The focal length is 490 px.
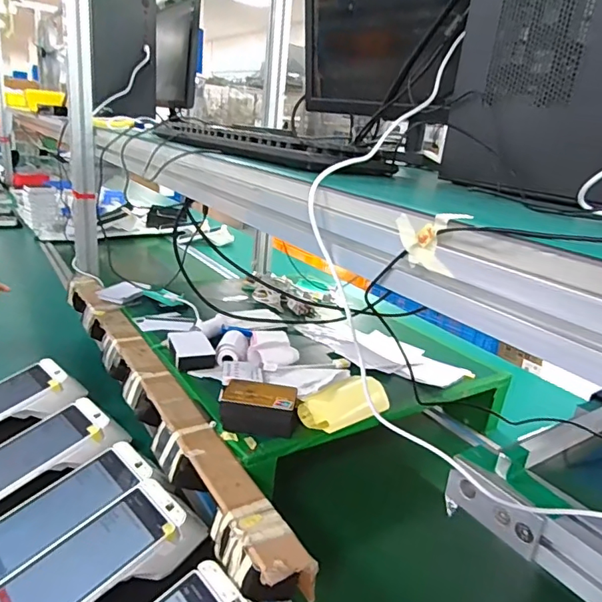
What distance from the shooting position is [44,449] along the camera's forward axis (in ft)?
2.017

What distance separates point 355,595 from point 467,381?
13.76 inches

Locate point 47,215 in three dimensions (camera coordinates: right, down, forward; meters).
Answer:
(-0.869, -0.293, 1.697)

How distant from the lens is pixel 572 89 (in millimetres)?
414

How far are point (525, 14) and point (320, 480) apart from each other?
606mm

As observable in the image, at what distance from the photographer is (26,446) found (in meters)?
0.626

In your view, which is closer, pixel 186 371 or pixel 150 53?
pixel 186 371

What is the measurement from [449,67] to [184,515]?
53.8 cm

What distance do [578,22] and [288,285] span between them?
0.730 m

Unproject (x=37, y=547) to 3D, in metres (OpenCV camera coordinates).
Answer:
(-0.265, 0.249, 0.499)

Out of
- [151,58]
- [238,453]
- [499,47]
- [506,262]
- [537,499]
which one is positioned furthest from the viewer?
[151,58]

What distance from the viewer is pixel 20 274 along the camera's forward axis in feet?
4.834

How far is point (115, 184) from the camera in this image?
2.017 metres

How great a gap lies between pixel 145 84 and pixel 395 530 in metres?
1.196

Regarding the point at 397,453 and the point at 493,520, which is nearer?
the point at 493,520

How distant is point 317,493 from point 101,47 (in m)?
1.193

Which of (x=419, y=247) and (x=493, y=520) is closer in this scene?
(x=419, y=247)

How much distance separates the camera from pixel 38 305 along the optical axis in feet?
4.151

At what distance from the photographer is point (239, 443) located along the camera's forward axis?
0.575m

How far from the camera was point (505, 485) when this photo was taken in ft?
1.298

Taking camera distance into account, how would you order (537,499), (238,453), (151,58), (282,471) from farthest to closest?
(151,58)
(282,471)
(238,453)
(537,499)

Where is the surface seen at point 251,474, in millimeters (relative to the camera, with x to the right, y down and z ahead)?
(-56, 194, 554)

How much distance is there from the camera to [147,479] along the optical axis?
1.809 ft
